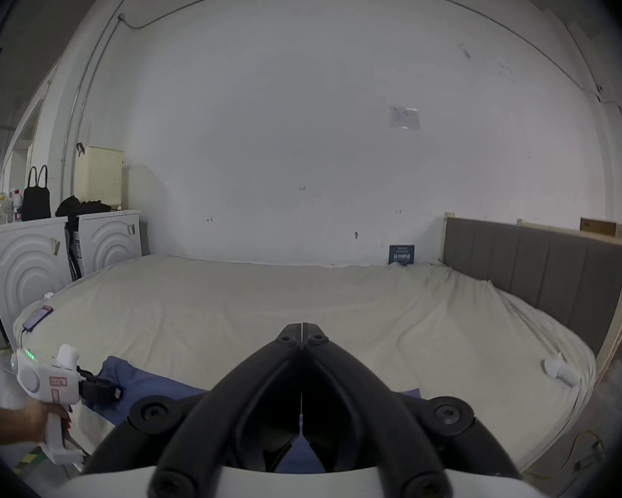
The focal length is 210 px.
the spot at pixel column 328, row 248 or the spot at pixel column 423, row 312 farther away: the spot at pixel column 328, row 248
the spot at pixel column 416, row 266 camera depth: 47.1 in
farther from viewpoint the spot at pixel column 143, row 229 vs the spot at pixel column 205, row 89: the spot at pixel column 143, row 229
the spot at pixel column 447, row 110 / the spot at pixel column 160, row 74 distance: 96.3 in
the spot at pixel column 447, row 110 depth from viewpoint: 44.5 in
